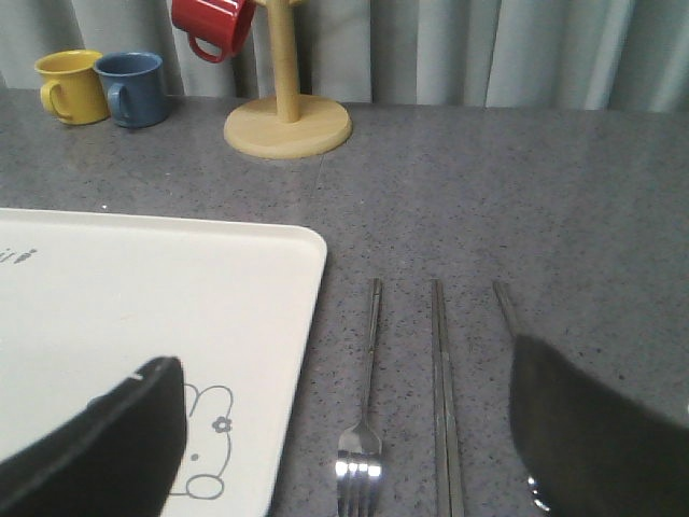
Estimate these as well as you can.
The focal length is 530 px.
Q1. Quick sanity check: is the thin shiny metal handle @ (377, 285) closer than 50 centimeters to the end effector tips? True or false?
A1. True

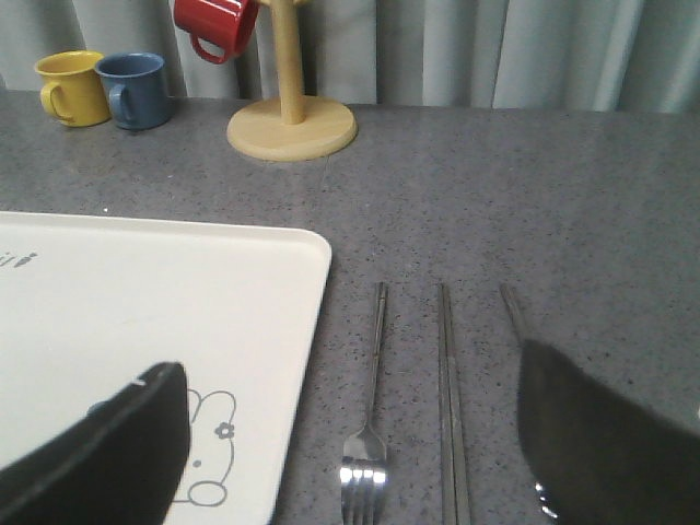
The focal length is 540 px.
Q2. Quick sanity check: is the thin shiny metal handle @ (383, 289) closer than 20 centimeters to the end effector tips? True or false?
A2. False

